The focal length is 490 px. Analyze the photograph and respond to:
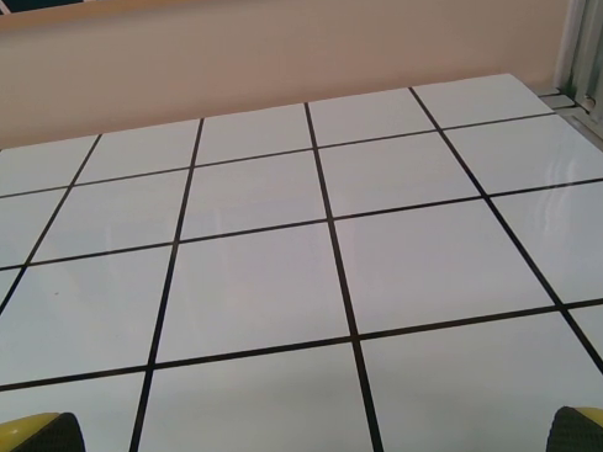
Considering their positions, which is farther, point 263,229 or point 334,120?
point 334,120

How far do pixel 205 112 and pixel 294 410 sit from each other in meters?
0.349

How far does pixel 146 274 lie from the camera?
29.2 centimetres

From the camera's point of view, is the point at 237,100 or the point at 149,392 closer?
the point at 149,392

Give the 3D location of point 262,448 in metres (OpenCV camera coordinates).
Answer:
(-0.016, 0.090, 0.191)

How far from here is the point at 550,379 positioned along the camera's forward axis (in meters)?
0.199

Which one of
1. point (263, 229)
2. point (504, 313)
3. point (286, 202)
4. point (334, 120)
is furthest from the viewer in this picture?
point (334, 120)

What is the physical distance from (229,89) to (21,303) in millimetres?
274

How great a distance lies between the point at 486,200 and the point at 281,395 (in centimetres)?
18.6

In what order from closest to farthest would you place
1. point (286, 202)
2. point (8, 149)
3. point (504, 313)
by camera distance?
1. point (504, 313)
2. point (286, 202)
3. point (8, 149)

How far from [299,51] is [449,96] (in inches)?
5.62

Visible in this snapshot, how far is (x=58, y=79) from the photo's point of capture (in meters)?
0.454

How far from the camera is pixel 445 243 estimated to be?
0.281 metres

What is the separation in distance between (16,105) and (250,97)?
22.0 centimetres

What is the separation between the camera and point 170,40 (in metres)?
0.443

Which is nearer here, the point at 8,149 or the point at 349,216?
the point at 349,216

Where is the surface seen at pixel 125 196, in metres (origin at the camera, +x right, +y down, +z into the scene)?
(-0.133, -0.022, 0.371)

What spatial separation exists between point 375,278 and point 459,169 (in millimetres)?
127

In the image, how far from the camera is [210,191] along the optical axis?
361 mm

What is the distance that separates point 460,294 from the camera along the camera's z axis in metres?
0.246

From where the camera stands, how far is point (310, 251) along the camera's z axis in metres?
0.290

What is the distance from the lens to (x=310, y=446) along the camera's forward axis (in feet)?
0.619

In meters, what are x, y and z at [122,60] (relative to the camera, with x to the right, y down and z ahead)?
(-0.161, -0.149, 0.449)
